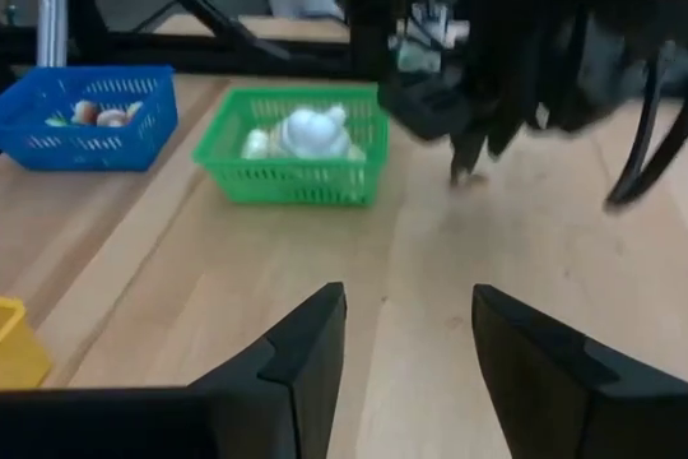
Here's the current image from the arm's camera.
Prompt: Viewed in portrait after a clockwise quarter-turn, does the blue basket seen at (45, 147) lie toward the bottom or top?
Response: top

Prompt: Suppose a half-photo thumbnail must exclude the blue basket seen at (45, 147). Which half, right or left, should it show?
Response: right

